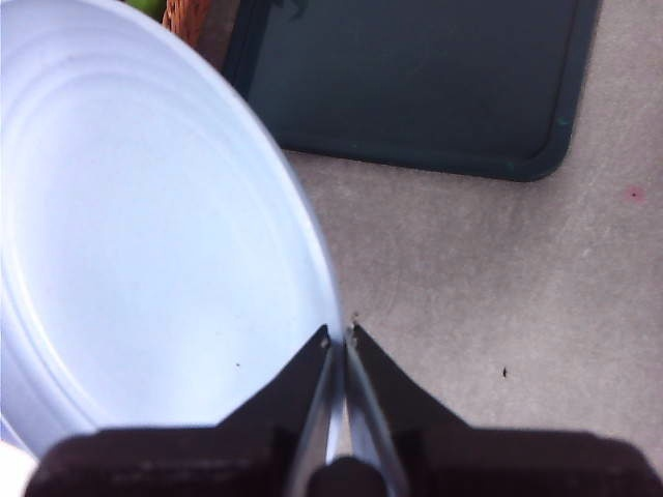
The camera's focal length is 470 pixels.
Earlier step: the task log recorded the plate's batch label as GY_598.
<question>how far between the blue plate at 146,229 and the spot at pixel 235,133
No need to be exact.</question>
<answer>2 inches.</answer>
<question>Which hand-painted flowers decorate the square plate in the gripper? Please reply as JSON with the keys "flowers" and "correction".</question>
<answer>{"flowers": null, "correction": "The plate is round and plain, with no painted flowers."}</answer>
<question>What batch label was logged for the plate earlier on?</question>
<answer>GY_598</answer>
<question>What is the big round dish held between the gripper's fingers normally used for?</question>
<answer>It is normally used for serving or holding food.</answer>
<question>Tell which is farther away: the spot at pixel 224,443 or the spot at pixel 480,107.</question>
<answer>The spot at pixel 480,107.</answer>
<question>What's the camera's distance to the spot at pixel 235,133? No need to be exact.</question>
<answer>6 inches.</answer>
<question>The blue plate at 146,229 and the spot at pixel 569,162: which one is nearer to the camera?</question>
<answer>The blue plate at 146,229.</answer>
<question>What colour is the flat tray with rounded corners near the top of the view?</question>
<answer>Dark teal</answer>
